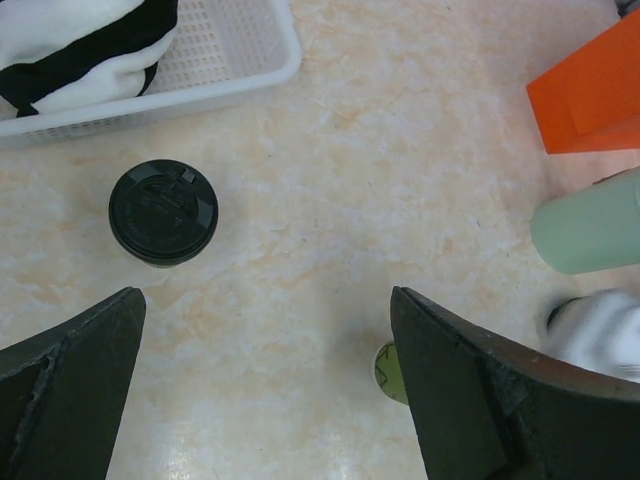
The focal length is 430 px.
Query: If a cursor that belongs on the black lid @ 163,205 sat on the green cup @ 604,229 instead, which way would it be off, right or left?
Result: right
Query: Which side of the image, right or left, is nearer to the green cup @ 604,229?
Result: right
Query: Of the two sideways gaps around the black lid @ 163,205, is the gap to the left border the smaller one?
Result: yes
